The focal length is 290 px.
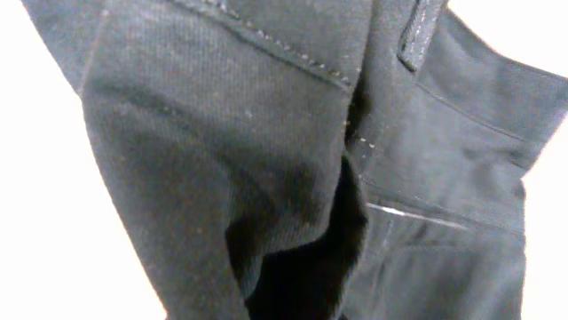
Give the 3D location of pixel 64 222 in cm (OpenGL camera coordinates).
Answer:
(-10.6, -3.0, -13.7)

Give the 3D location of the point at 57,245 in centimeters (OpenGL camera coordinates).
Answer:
(-11.0, -4.1, -13.7)

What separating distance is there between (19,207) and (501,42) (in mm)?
319

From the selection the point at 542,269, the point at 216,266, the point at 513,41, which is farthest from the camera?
the point at 542,269

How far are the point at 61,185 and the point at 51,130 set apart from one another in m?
0.026

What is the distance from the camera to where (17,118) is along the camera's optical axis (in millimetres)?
129

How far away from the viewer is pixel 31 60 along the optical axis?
12.9cm

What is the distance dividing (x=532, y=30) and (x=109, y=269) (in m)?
0.333

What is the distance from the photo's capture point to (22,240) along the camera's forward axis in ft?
0.436

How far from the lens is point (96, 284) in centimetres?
14.3

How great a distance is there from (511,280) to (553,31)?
202 millimetres

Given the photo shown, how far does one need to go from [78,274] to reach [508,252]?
0.951 feet

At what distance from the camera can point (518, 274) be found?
223 mm

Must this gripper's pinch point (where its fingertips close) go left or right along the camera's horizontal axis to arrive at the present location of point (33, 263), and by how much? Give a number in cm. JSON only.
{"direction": "left", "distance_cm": 11.8}

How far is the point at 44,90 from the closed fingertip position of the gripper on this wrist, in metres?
0.133

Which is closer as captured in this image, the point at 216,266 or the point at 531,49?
the point at 216,266

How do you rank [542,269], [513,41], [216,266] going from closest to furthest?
[216,266] < [513,41] < [542,269]

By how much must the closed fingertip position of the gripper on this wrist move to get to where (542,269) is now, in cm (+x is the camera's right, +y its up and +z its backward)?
(22.2, -6.0, -15.0)

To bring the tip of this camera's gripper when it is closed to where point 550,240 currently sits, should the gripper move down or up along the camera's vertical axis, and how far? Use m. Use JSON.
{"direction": "down", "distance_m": 0.035}

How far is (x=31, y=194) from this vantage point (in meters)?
0.133

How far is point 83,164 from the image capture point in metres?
0.138

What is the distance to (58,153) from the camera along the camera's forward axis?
135 millimetres

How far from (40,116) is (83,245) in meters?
0.064

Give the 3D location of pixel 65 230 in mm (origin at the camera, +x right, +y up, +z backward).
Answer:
(-106, -34, -138)

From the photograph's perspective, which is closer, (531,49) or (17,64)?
(17,64)

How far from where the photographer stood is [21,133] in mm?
130

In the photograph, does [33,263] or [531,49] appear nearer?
[33,263]
